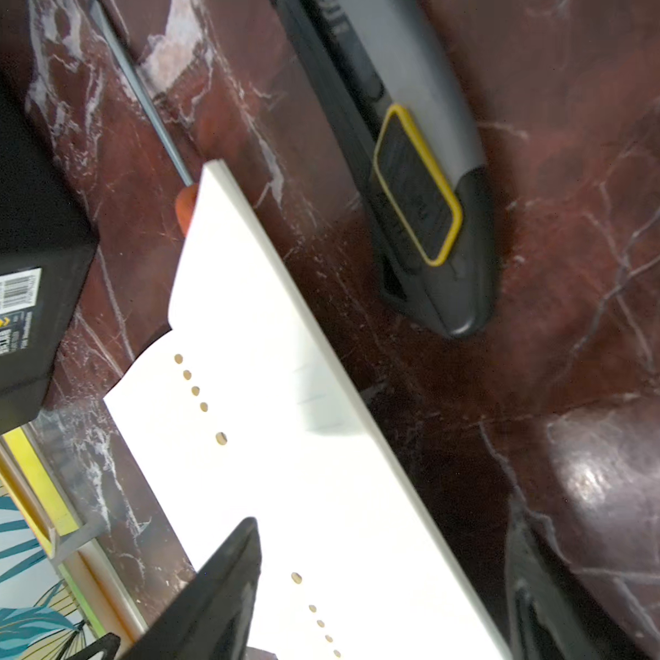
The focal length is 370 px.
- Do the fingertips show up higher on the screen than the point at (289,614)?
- yes
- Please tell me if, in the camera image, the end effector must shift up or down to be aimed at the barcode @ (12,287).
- up
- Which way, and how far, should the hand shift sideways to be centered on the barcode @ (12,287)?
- 20.3 centimetres to the left
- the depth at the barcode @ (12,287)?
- 20.2 centimetres
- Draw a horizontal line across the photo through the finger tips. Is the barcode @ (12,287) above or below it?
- above
